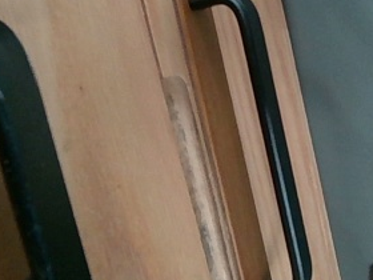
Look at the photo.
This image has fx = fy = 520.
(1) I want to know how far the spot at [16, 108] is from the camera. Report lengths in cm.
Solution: 12.9 centimetres
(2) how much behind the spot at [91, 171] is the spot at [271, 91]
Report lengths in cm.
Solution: 6.6 centimetres
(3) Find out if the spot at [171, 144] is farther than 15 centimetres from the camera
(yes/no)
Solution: yes
